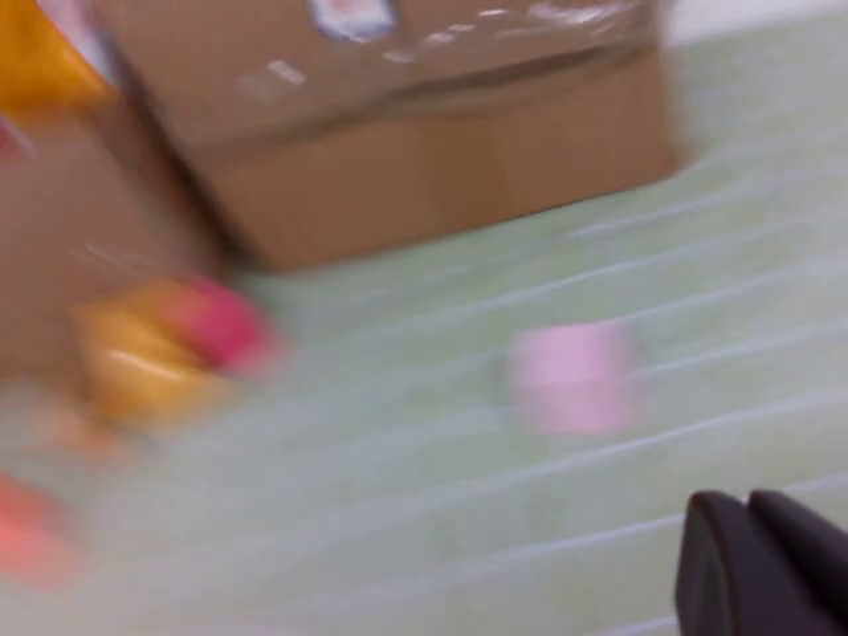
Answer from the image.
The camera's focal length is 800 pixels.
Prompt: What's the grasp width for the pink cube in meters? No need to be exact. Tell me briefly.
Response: Roughly 0.05 m.

